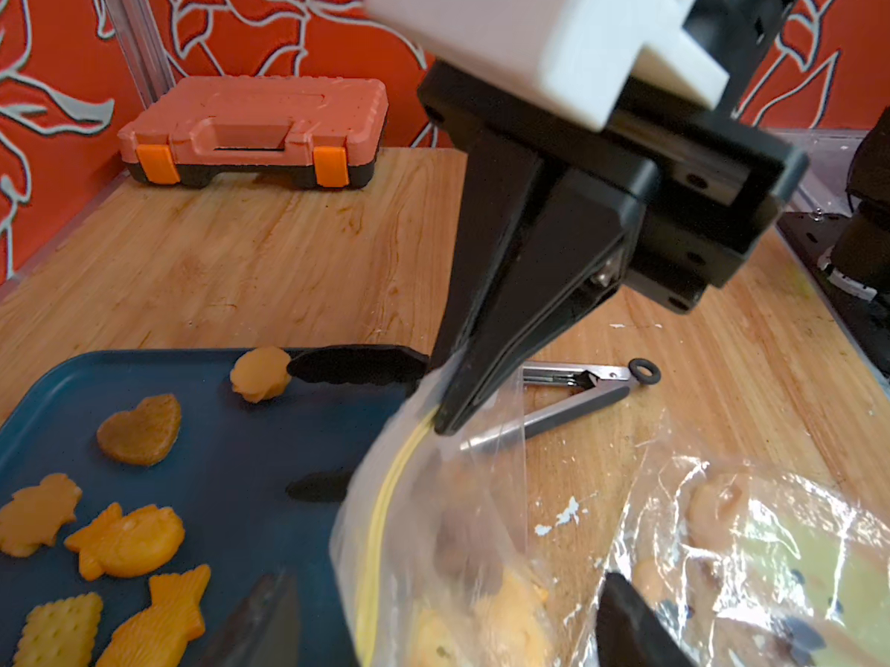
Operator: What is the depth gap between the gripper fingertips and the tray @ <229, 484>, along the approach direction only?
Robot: 16.5 cm
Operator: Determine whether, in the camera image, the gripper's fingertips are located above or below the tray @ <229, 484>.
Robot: below
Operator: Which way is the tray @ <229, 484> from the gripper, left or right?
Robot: left
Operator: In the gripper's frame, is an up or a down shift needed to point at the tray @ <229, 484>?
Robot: down
